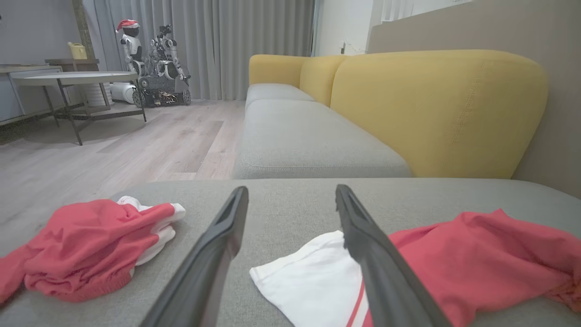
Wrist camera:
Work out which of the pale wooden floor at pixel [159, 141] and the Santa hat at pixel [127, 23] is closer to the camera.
The pale wooden floor
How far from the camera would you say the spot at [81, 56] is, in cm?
Approximately 221.5 cm
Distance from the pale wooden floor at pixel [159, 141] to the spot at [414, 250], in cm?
Approximately 190.9 cm
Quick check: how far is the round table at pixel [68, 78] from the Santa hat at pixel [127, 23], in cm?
Approximately 202.2 cm
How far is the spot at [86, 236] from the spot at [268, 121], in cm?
Approximately 81.5 cm
